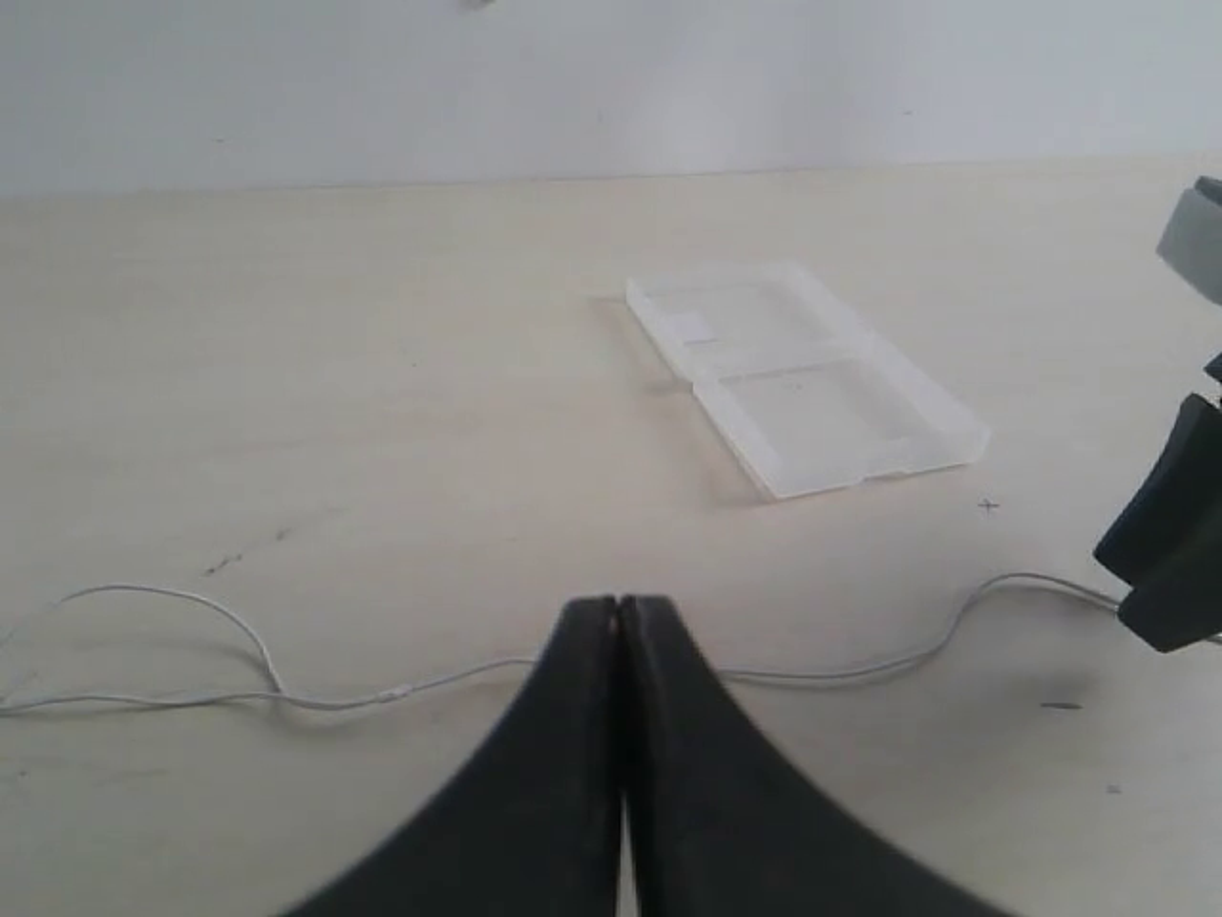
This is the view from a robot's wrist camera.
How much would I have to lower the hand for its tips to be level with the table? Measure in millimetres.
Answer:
170mm
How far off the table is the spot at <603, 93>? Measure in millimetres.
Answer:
61mm
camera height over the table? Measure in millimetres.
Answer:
266mm
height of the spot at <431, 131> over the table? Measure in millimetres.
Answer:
37mm
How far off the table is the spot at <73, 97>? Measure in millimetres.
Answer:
62mm
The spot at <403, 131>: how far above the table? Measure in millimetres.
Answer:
37mm
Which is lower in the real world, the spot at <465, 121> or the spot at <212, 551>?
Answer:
The spot at <212, 551>
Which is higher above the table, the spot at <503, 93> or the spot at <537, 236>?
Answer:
The spot at <503, 93>
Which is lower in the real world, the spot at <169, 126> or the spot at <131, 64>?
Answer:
The spot at <169, 126>
